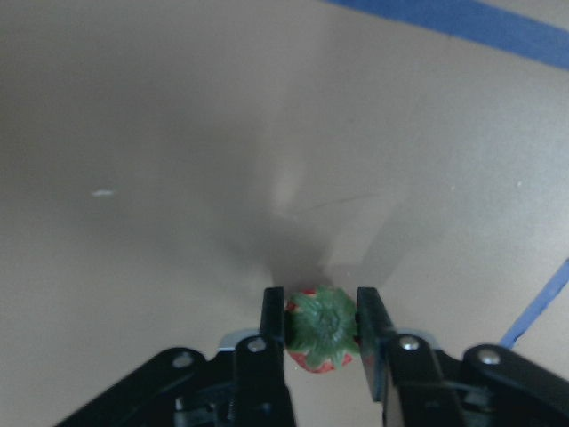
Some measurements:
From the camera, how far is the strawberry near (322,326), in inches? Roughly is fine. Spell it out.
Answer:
Six inches
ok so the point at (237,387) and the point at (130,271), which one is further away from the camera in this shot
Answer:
The point at (130,271)
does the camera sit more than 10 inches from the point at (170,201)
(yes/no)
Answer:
No
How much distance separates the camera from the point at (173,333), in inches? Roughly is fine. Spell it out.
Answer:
Seven inches
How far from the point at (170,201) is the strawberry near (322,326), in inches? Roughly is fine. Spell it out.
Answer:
Three inches
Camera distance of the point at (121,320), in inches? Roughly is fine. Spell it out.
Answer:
Six inches
